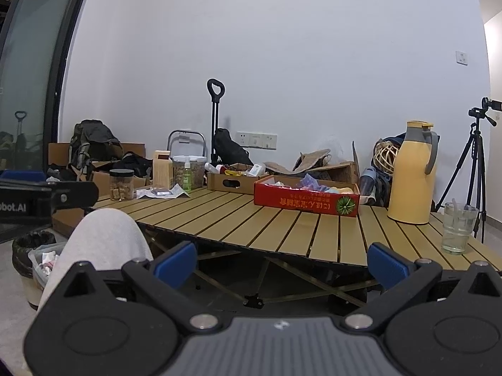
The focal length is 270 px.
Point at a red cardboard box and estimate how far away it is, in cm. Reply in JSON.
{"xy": [267, 195], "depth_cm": 81.6}
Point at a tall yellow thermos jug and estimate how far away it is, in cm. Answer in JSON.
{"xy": [415, 162], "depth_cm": 70.4}
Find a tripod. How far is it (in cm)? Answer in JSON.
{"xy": [474, 142], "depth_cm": 109.2}
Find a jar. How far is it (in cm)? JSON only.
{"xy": [121, 184], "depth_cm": 71.6}
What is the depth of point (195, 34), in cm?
155.9
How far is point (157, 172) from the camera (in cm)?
93.7
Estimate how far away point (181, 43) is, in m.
1.58
